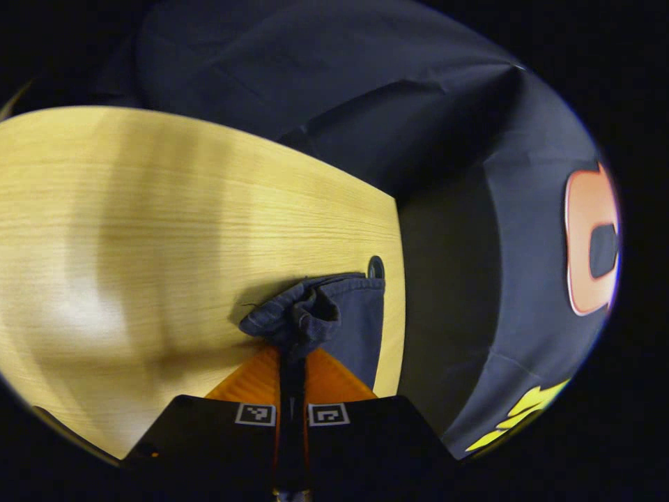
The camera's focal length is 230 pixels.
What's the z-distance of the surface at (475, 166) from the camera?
29.0 cm
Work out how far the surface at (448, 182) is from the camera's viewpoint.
33.3 cm
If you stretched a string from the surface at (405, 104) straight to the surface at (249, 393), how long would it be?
51.5 cm
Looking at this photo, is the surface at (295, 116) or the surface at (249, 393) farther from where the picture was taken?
the surface at (295, 116)
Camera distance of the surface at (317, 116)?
43.8 cm
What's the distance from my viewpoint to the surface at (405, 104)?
33.8 cm
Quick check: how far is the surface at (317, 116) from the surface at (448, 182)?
33.7 cm
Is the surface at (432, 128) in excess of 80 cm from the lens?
no
